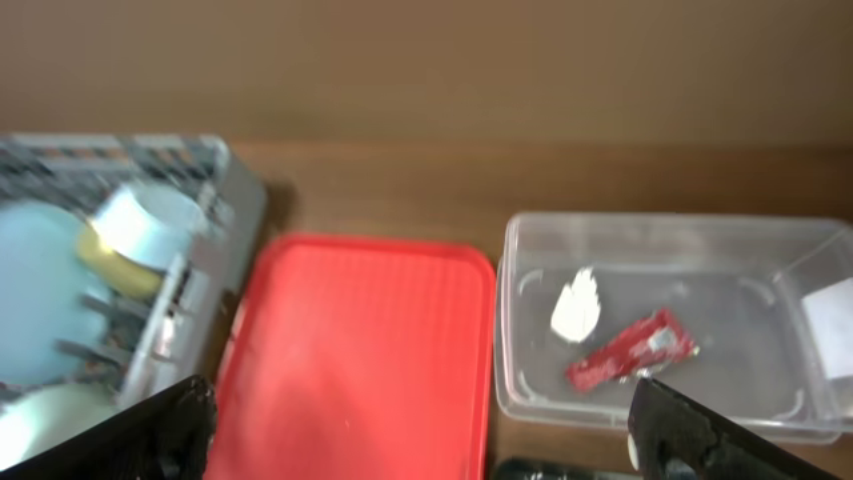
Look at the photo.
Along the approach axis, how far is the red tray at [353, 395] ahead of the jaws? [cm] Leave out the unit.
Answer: 28.5
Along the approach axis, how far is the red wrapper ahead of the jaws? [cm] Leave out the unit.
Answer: 28.9
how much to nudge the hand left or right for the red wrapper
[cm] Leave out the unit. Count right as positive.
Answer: 23.7
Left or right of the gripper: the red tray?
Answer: left
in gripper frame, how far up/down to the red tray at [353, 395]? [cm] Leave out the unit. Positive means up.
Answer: -28.0
